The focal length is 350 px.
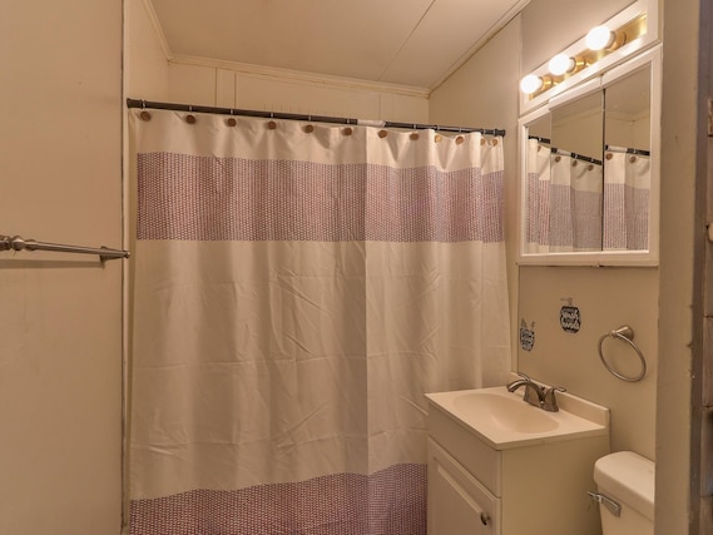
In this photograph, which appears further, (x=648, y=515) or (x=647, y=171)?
(x=647, y=171)

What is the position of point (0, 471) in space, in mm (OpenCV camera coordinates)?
(-655, 377, 670)

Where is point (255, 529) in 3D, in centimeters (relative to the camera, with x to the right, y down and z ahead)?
(-44, 115, 156)

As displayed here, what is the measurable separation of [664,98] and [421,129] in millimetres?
1237

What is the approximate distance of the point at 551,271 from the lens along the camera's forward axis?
4.79ft

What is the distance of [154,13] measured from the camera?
170 cm

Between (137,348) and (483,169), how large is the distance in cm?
175

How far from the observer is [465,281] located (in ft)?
5.61

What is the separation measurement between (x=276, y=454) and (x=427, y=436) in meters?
0.69

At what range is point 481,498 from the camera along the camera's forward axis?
116 centimetres

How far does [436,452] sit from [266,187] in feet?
4.42

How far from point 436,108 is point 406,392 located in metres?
1.86

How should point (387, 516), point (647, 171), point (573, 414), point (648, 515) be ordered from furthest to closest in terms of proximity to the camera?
point (387, 516)
point (573, 414)
point (647, 171)
point (648, 515)

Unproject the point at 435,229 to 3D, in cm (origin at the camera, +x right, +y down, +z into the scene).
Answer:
(39, -18, 169)

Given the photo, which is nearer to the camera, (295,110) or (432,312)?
(432,312)

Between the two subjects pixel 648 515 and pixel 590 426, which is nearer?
pixel 648 515

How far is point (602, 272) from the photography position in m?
1.23

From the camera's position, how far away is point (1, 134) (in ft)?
2.23

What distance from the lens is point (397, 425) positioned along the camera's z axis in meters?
1.67

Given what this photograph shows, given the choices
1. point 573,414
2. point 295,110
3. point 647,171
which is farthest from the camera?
point 295,110

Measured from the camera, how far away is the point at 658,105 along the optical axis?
103 cm

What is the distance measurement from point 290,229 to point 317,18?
1060 mm

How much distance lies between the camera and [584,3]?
129 cm
